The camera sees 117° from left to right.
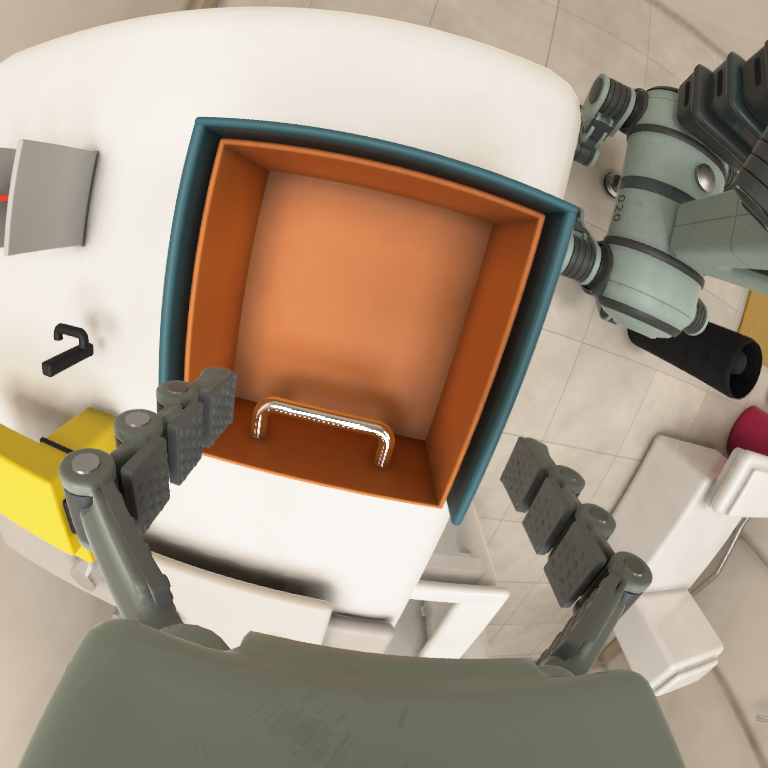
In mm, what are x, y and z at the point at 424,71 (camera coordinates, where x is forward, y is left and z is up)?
(238, -34, 261)

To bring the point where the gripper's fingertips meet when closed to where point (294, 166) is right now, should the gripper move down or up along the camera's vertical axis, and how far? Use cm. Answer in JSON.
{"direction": "up", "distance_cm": 16.6}

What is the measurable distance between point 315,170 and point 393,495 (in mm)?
232

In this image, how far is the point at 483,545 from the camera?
41.57 inches

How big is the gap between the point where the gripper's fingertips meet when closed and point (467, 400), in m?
0.121

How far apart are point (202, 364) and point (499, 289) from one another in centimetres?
20.8

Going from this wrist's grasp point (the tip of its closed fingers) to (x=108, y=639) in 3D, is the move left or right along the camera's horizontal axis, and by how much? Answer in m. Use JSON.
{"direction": "left", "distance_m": 0.028}

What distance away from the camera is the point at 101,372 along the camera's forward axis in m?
0.332

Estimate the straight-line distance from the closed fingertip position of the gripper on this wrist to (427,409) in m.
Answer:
0.191

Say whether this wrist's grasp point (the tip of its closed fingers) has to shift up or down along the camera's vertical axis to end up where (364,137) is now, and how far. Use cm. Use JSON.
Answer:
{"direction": "up", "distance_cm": 14.3}

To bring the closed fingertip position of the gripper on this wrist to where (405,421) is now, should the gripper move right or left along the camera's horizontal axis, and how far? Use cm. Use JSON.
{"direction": "right", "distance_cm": 2.2}

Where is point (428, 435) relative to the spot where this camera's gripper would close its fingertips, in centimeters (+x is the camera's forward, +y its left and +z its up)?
(19.0, -4.3, -2.8)

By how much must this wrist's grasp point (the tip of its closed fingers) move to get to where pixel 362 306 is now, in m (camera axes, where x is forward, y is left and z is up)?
(0.152, 0.014, 0.081)

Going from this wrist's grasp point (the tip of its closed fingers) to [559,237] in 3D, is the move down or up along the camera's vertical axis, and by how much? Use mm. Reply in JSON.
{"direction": "up", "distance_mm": 99}

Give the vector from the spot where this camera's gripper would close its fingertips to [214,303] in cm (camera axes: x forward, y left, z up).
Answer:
(8.7, 11.3, 7.3)

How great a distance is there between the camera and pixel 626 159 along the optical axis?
566mm

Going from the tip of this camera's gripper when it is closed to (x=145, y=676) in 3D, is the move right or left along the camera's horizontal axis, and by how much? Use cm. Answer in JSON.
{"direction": "left", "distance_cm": 2.2}

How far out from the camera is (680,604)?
113.7cm

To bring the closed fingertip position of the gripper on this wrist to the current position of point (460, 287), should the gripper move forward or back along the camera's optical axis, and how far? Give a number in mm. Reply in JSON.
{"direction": "forward", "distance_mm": 147}

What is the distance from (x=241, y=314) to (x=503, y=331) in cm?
21.2
